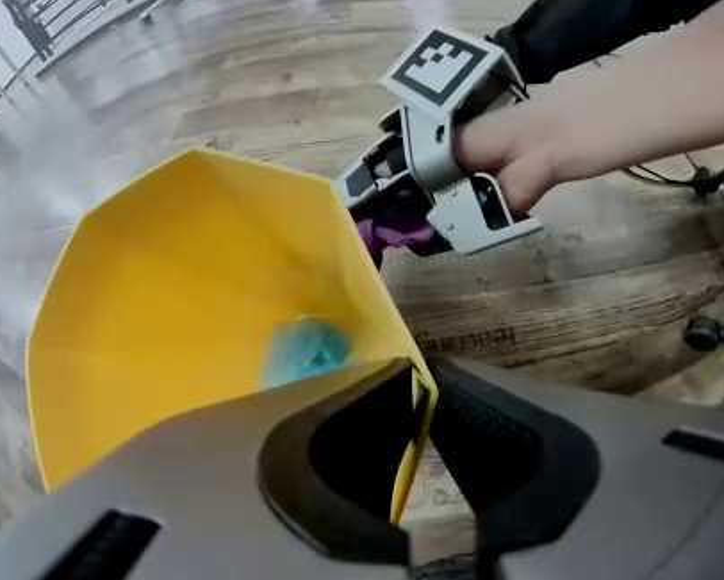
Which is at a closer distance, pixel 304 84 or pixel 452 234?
pixel 452 234

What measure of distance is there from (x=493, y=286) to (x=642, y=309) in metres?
0.282

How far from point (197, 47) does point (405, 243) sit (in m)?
1.200

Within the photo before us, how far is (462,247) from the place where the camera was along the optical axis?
171 millimetres

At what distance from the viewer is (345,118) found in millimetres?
496

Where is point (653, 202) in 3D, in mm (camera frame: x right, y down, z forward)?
(605, -152, 340)

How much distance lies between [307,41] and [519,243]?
0.839 meters

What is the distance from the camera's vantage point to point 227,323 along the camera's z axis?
0.206 meters

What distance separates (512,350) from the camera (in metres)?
0.346

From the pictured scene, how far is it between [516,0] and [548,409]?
1.461 m

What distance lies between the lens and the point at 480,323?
0.364 m

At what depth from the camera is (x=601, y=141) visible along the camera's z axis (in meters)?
0.110

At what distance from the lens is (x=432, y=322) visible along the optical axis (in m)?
0.376

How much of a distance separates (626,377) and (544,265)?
0.229 m

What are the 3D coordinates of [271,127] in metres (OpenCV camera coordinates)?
(-0.211, -0.343, 0.518)

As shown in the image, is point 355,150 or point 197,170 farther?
point 355,150

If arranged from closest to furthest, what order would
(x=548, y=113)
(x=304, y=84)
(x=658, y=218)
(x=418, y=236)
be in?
(x=548, y=113), (x=418, y=236), (x=658, y=218), (x=304, y=84)

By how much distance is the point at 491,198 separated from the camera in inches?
6.25

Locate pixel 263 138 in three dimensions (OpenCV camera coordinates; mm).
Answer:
(-225, -312, 514)

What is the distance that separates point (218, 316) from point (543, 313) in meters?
0.402

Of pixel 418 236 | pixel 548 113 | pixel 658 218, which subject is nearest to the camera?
pixel 548 113

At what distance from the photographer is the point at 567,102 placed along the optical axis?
11.1cm

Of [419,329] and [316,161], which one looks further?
[316,161]
